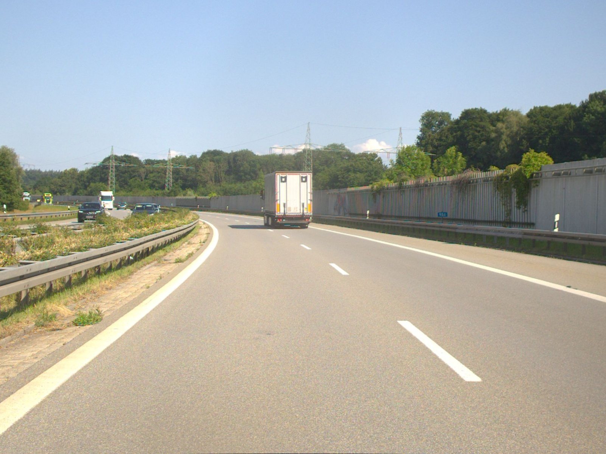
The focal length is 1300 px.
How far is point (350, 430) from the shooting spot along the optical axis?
872 centimetres

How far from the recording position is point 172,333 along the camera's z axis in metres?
15.5

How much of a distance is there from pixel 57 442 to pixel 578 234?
32.1 m

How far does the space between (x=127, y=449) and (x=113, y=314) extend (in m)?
9.56

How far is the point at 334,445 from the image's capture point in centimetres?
824

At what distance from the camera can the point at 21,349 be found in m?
14.3

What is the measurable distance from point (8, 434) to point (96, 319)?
27.2ft

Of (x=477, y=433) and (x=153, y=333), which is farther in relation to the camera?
(x=153, y=333)

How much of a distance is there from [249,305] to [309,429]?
10.9 meters

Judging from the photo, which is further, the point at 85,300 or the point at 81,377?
the point at 85,300

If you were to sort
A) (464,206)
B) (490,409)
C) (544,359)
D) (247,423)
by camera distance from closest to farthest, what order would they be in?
(247,423), (490,409), (544,359), (464,206)

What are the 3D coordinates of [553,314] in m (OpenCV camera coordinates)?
(3.51, 1.22, 18.24)

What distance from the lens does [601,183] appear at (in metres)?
43.4

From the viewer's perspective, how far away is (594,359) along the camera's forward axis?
12.9m

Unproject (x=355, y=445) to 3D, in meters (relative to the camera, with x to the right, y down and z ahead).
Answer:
(0.33, 1.38, 8.26)

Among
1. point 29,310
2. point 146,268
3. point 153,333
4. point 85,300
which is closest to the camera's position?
point 153,333

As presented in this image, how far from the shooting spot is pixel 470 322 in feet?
55.6

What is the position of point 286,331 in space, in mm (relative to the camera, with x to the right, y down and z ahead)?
(-194, 1257, 15636)

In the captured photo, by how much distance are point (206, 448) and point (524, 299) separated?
13.6m

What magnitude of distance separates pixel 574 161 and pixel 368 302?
28.0 m

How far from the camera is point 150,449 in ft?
26.6

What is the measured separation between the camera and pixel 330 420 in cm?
917

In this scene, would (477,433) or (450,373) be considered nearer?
(477,433)
